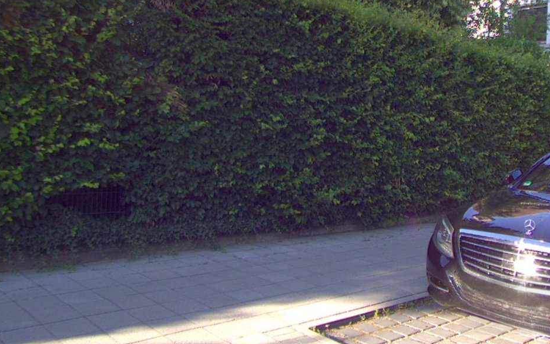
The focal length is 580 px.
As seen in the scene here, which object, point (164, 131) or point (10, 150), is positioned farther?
point (164, 131)

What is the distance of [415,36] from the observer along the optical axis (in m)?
8.32

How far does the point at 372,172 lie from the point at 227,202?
2447mm

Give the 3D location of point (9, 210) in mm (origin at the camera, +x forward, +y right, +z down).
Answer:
(5110, -2305, 315)

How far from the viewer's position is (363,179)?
8.08 metres

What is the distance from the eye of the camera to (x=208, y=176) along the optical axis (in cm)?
653

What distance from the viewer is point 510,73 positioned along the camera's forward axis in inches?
414

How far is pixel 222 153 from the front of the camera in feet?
21.5

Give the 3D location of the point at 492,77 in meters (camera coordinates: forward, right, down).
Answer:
(10.07, 3.79, -1.59)

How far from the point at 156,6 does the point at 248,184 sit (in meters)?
2.18

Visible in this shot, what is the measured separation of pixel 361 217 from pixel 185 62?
362 cm

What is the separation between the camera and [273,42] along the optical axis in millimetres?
6706

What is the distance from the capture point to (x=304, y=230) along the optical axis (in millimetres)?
7739

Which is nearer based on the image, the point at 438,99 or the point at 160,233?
the point at 160,233

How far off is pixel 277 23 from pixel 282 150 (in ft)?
4.81

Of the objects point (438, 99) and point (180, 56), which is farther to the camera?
point (438, 99)

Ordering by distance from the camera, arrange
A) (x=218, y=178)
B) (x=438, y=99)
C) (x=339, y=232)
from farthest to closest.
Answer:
(x=438, y=99) → (x=339, y=232) → (x=218, y=178)

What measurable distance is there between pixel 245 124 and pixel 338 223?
2293mm

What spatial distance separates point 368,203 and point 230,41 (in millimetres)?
3341

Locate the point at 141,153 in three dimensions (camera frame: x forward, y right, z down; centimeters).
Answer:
(601, -137, -18)

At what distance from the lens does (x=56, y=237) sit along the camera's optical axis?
5493 millimetres

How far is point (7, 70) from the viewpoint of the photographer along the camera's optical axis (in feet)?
16.3

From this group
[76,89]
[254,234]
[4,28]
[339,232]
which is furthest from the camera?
[339,232]
